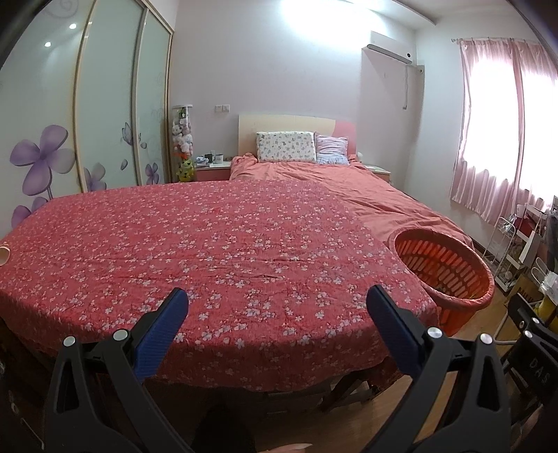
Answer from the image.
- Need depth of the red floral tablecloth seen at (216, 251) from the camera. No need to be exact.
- 1 foot.
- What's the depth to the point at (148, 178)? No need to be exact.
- 6 feet.
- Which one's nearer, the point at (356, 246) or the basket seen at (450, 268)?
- The point at (356, 246).
